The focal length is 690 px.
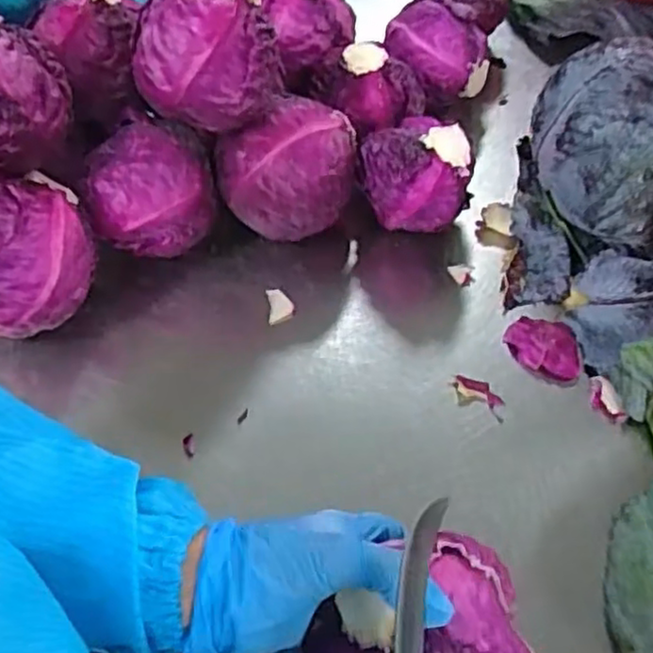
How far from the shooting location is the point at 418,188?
1.813 feet

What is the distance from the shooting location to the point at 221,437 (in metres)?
0.51

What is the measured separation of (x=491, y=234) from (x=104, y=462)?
41.0 cm

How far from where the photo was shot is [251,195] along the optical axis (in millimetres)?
557

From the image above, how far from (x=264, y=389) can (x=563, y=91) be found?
345mm

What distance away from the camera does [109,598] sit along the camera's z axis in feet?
1.00

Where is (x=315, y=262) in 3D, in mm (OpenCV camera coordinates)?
(-10, -57, 617)

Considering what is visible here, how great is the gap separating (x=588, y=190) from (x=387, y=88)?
197 mm

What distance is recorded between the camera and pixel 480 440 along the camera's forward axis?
1.665 ft

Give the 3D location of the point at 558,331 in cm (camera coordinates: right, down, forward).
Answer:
(18.0, 0.3, 54.5)

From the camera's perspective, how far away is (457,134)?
55.3 centimetres

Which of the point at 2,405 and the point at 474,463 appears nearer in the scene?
the point at 2,405

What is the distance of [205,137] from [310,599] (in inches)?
14.08

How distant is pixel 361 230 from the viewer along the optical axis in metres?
0.64

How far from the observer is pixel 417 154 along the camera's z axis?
1.813 feet

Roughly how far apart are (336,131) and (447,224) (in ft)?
0.41

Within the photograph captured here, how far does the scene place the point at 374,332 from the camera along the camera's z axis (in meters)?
0.57

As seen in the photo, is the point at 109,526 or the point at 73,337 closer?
the point at 109,526

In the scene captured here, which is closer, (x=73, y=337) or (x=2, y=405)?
(x=2, y=405)

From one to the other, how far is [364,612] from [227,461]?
0.20 m

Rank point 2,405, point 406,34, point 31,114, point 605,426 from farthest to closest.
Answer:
point 406,34 → point 605,426 → point 31,114 → point 2,405

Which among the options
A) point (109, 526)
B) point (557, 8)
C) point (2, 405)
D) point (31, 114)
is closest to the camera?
point (109, 526)

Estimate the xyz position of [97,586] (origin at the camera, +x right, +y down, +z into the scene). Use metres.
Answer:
(-0.101, 0.114, 0.305)
